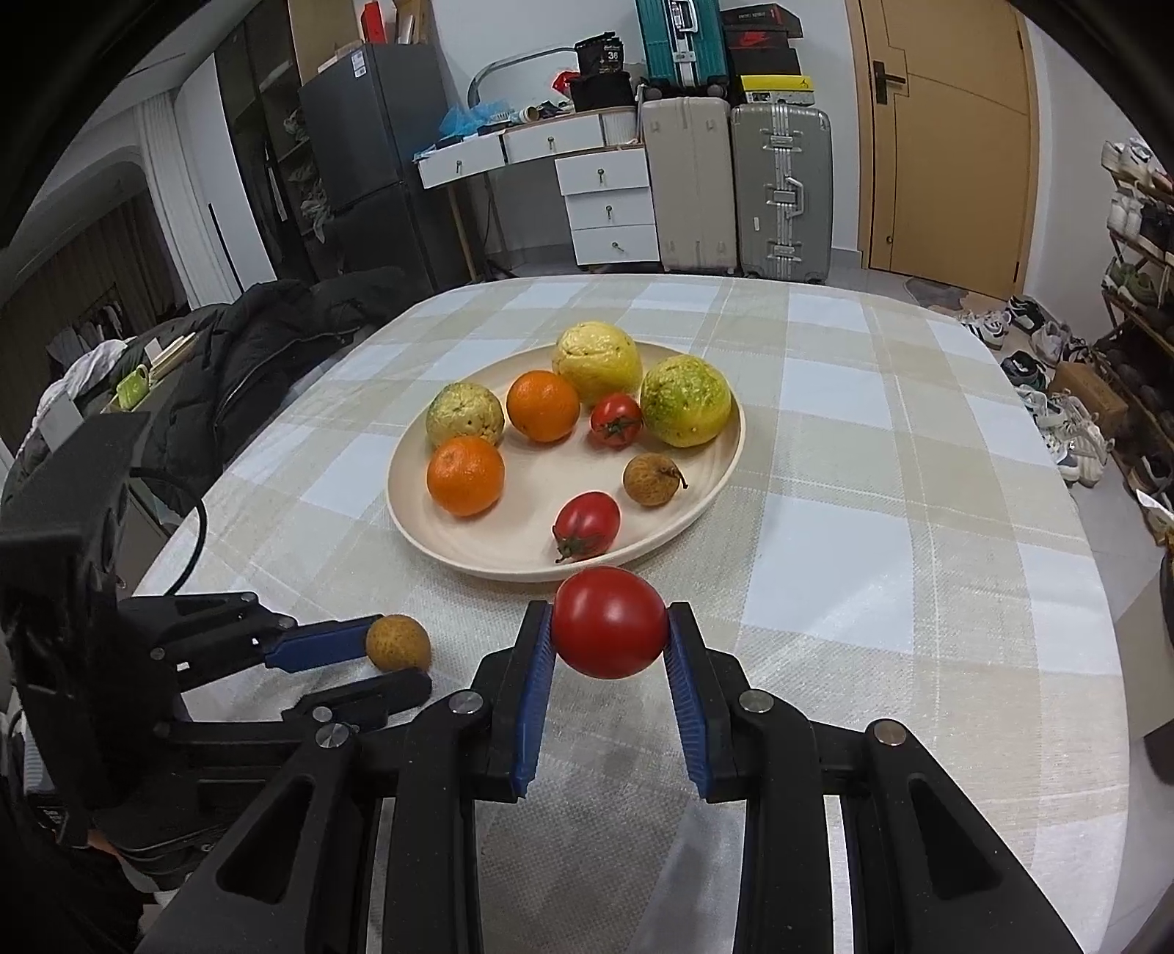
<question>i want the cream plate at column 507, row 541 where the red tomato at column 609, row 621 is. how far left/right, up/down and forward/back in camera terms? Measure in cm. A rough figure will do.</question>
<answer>Right 5cm, down 1cm and back 11cm.</answer>
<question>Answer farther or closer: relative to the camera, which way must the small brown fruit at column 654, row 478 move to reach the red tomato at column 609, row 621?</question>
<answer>Closer.</answer>
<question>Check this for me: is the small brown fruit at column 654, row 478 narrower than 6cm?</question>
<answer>Yes.</answer>
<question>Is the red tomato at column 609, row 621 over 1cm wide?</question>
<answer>Yes.</answer>
